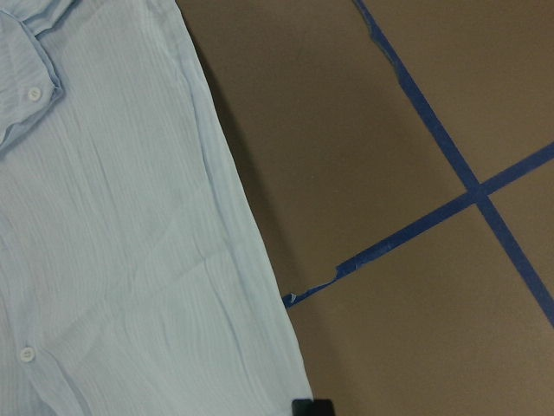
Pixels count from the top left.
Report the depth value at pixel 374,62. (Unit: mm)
About 305 millimeters.
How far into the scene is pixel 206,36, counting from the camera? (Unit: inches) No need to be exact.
13 inches from the camera.
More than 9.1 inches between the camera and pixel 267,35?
yes
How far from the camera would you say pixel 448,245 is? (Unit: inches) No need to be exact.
Its depth is about 12 inches.
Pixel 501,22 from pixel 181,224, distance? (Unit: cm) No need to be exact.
roughly 29 centimeters
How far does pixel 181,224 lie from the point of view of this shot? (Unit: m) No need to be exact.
0.34 meters.
